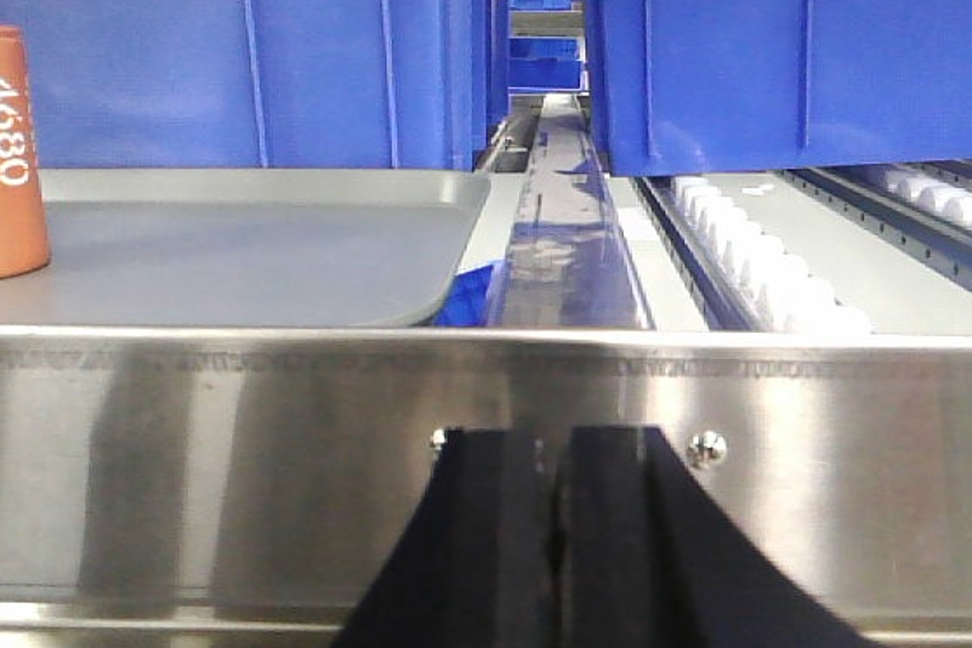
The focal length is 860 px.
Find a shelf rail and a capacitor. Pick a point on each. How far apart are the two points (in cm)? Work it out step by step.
Shelf rail: pixel (823, 472), depth ≈ 18.1 cm
Capacitor: pixel (13, 150), depth ≈ 28.9 cm
Offset in the image plane ≈ 24.8 cm
Depth offset = 28.9 - 18.1 = 10.8 cm
Straight-line distance = √(offset in the image plane² + depth offset²) = √(24.8² + 10.8²) = 27.0 cm
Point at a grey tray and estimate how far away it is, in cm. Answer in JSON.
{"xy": [249, 255], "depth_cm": 33.3}
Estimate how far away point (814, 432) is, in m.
0.179
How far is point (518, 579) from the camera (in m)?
0.080
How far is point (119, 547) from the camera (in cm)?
18.7
